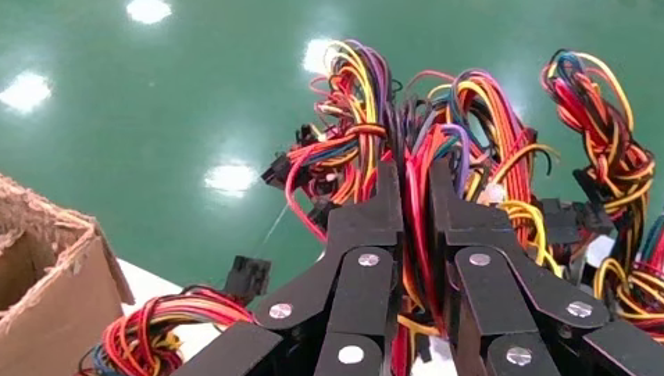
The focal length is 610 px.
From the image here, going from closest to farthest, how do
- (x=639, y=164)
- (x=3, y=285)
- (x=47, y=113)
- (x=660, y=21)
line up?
1. (x=639, y=164)
2. (x=3, y=285)
3. (x=47, y=113)
4. (x=660, y=21)

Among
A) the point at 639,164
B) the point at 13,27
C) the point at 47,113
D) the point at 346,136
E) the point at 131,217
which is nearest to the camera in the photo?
the point at 639,164

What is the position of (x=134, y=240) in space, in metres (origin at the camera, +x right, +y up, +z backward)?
(-0.514, -0.137, -1.626)

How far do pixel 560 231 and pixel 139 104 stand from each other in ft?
6.10

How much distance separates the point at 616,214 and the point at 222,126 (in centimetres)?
173.9

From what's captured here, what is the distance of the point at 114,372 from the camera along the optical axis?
333 millimetres

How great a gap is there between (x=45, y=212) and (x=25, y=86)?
1.79 m

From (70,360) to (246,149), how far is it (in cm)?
149.0

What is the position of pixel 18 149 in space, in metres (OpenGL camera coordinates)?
(-0.908, 0.115, -1.821)

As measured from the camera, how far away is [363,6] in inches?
105.30

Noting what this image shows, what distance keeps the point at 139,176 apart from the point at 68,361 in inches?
54.98

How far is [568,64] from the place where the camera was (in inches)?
11.77

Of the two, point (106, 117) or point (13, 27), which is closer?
point (106, 117)

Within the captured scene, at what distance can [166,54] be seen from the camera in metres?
2.23

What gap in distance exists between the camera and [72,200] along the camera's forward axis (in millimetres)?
1705

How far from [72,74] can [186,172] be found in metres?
0.62

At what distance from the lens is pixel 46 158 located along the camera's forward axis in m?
1.81

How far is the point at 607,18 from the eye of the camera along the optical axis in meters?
2.85

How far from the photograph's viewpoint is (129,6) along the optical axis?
2438 millimetres

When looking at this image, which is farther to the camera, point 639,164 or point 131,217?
point 131,217

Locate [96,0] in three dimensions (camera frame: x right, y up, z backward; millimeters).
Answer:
(-923, 741, -2432)

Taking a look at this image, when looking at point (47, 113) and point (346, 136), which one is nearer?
point (346, 136)

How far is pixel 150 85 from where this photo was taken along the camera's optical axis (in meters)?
2.09
